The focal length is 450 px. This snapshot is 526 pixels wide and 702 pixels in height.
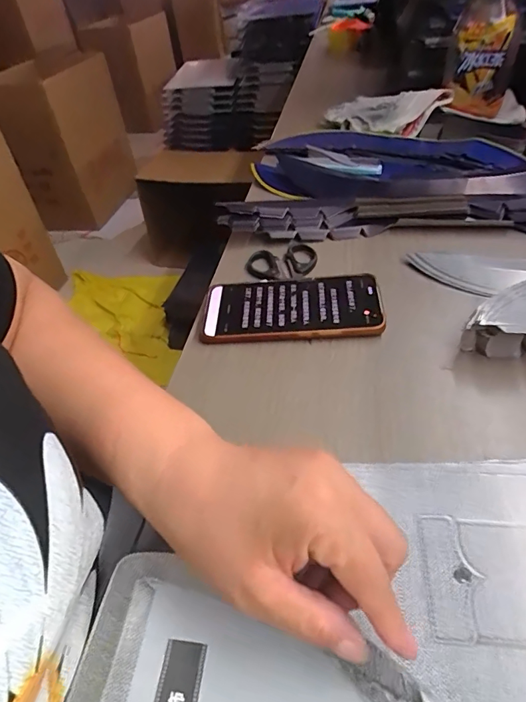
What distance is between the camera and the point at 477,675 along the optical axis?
208 millimetres

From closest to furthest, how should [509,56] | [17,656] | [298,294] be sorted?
[17,656], [298,294], [509,56]

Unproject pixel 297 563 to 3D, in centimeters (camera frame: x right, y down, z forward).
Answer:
(1.5, 9.0, 19.0)

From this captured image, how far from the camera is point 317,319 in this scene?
0.40 metres

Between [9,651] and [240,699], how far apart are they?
125 mm

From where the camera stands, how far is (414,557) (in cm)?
24.8

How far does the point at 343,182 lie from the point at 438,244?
17.5 cm

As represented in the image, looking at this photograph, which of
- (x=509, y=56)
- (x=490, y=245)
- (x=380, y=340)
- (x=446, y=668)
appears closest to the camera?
(x=446, y=668)

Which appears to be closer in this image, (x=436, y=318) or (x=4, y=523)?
(x=4, y=523)

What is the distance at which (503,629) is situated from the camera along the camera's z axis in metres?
0.22

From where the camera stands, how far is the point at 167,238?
1.83 m

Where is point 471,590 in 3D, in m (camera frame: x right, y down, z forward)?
(0.108, 0.123, 0.232)

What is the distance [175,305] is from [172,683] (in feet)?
5.04

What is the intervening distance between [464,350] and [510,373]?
3.7 centimetres

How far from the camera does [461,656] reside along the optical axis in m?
0.21

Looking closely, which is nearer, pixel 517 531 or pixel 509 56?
pixel 517 531

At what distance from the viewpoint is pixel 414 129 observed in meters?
0.71

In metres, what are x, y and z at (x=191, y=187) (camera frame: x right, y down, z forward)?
(-0.279, -0.641, 1.766)

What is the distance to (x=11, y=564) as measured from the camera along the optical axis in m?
0.13

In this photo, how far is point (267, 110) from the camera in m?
1.84

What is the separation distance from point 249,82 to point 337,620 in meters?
2.14

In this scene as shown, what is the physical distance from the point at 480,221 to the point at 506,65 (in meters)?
0.37

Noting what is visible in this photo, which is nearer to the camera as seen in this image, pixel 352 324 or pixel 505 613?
pixel 505 613
